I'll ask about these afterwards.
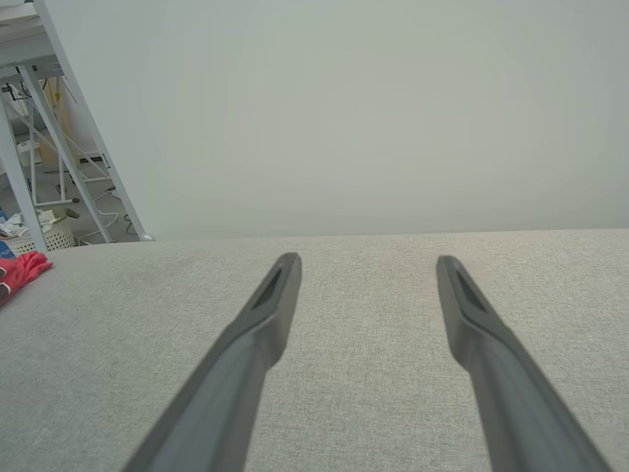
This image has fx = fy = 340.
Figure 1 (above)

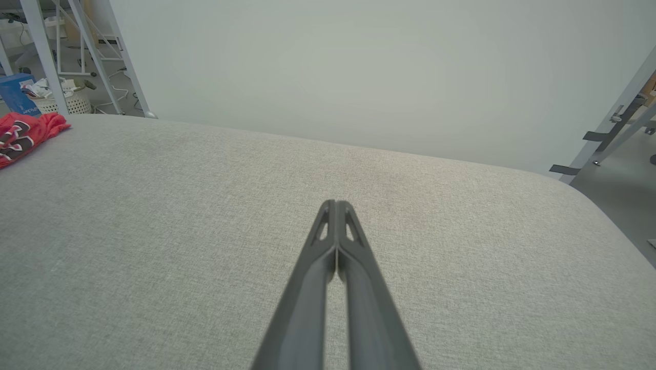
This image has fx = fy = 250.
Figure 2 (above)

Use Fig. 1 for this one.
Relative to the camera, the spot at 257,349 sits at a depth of 3.2 in.
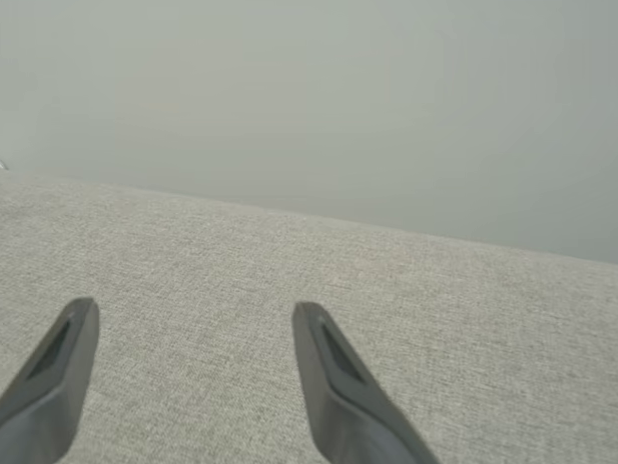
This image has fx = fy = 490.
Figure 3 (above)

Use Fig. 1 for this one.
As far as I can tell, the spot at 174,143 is 29.5 in from the camera.
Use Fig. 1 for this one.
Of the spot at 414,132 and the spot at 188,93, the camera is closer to the spot at 414,132.
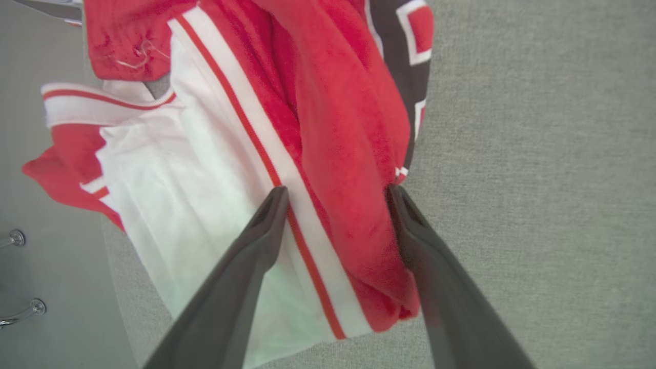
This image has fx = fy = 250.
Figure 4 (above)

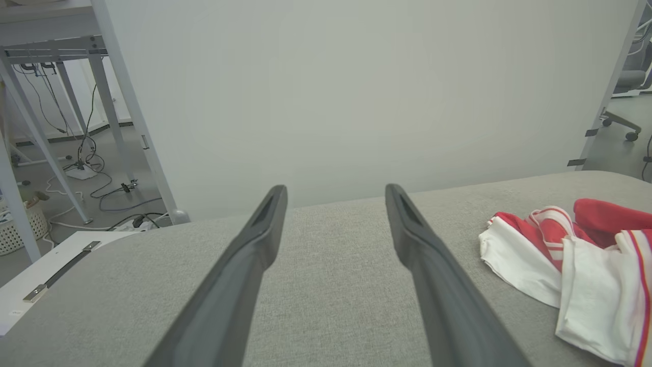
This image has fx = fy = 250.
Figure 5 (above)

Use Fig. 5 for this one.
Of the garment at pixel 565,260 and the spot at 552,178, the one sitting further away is the spot at 552,178.
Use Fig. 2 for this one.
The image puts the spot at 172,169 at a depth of 13.7 in.
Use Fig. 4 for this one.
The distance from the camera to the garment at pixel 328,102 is 3.3 in.
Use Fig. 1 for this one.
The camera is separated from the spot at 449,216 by 24.9 in.
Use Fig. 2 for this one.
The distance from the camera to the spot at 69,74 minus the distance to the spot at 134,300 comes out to 54.0 in.
